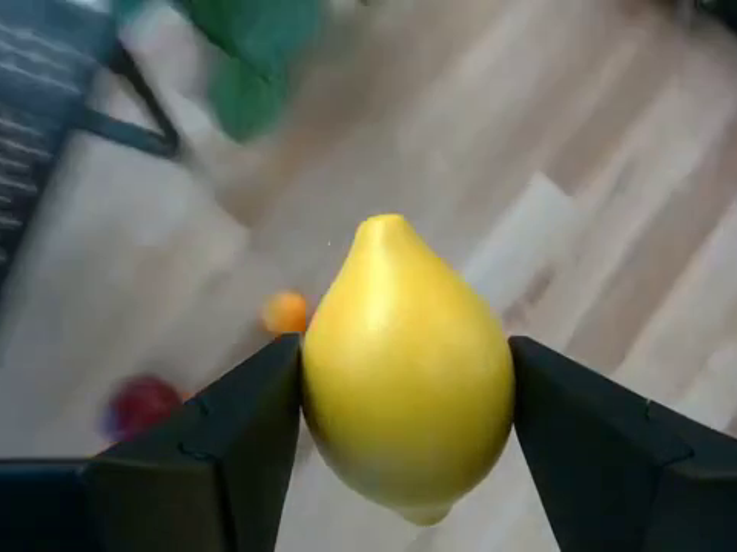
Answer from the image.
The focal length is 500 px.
<question>So that the arms' paths don't cross, which object should the right-hand arm in the image handle, the dark red fruit at (145, 400) or the smooth yellow plastic lemon?</question>
<answer>the smooth yellow plastic lemon</answer>
<question>Would you disagree or agree with calling it a mistake to say the orange ball is right of the gripper from the camera's view?</question>
<answer>agree</answer>
<question>Of the dark red fruit at (145, 400) and the smooth yellow plastic lemon, is the dark red fruit at (145, 400) the one that isn't nearer the camera?</question>
<answer>yes</answer>
<question>If this image were shown on a transparent display and viewed from its front, is the smooth yellow plastic lemon to the left or right of the orange ball?</question>
<answer>right</answer>
<question>Rebuilding this photo as paper cutout layers, should the dark red fruit at (145, 400) be placed behind the smooth yellow plastic lemon?</question>
<answer>yes</answer>
<question>Suppose the image is rotated 180 degrees. Which of the dark red fruit at (145, 400) or the orange ball would end up nearer the bottom edge?</question>
<answer>the orange ball</answer>
